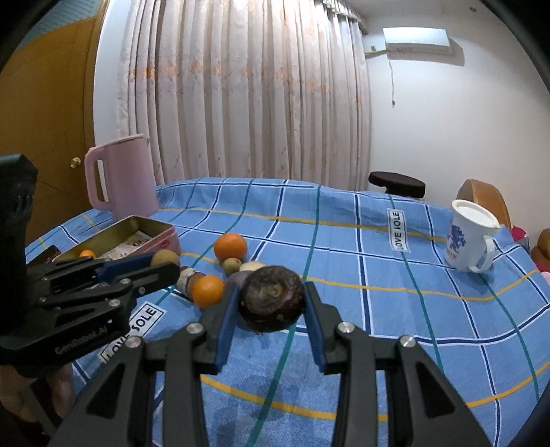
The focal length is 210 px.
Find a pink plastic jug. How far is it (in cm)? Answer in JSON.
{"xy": [127, 159], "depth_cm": 39.3}
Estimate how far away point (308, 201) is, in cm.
40.3
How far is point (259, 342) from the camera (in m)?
0.174
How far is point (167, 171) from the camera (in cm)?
103.5
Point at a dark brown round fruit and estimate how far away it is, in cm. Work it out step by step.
Location: (272, 294)
Endpoints: (270, 265), (270, 331)
Span in pixels = 331 - 265 = 66 px
Actual span ≈ 3.7 cm
Distance from the camera = focal length * actual span / span in pixels = 210 * 3.7 / 66 = 11.8 cm
